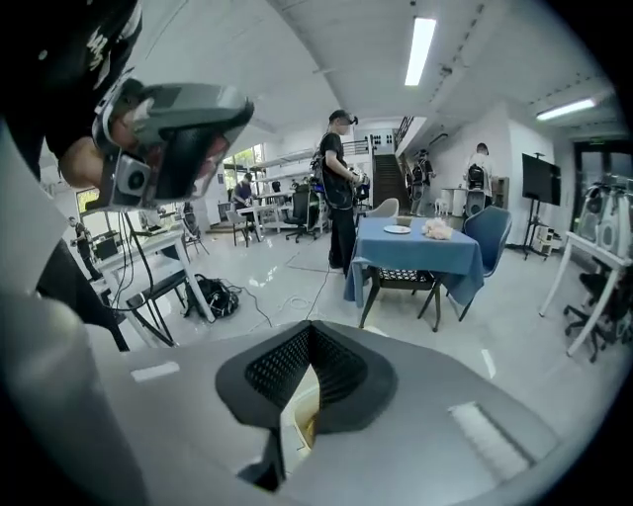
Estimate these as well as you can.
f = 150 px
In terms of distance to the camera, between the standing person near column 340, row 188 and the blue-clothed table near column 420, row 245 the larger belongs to the standing person.
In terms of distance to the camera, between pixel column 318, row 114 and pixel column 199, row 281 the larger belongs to pixel column 318, row 114.
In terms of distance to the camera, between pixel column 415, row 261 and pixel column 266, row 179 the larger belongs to pixel column 266, row 179.
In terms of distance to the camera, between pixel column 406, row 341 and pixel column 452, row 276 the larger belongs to pixel column 406, row 341.
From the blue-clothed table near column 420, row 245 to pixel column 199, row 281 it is 1.89 m.
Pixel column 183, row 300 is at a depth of 1.31 m.
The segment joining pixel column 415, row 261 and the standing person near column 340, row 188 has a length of 0.89 m.
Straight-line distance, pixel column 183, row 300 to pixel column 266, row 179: 3.25 m.
